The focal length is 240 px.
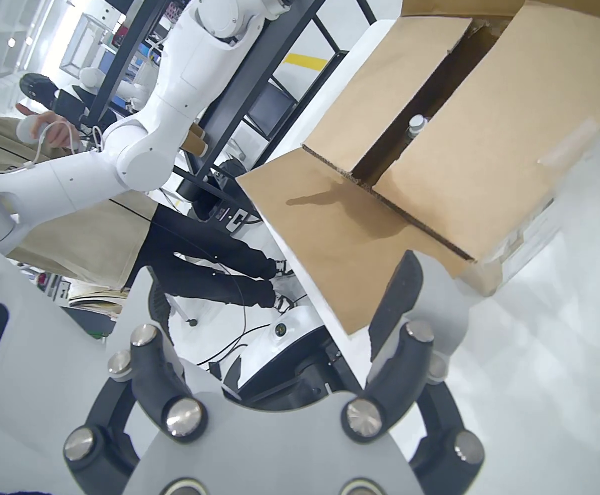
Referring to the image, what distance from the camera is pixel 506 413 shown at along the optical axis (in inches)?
10.75

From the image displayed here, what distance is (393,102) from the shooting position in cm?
30.1

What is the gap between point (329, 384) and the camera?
0.846 meters

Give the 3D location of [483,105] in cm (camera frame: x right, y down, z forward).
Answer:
(17.6, -13.4, 22.5)

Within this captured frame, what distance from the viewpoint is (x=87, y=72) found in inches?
51.87

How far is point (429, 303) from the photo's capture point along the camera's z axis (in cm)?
8.2

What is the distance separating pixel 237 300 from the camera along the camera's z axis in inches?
46.22

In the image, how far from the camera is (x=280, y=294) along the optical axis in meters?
1.404

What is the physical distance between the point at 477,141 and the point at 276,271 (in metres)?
1.279

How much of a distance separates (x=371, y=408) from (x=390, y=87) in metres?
0.365

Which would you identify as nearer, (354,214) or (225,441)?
(225,441)

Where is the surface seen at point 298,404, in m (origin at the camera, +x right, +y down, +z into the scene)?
(-0.010, 0.539, 0.817)

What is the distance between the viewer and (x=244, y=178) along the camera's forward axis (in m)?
0.367

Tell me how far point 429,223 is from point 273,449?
226mm

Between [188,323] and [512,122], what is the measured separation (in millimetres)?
2231

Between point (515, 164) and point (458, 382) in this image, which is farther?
point (458, 382)

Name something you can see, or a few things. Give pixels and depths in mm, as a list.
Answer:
- white cap [414, 123]: 318 mm

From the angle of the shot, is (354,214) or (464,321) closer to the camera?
(464,321)
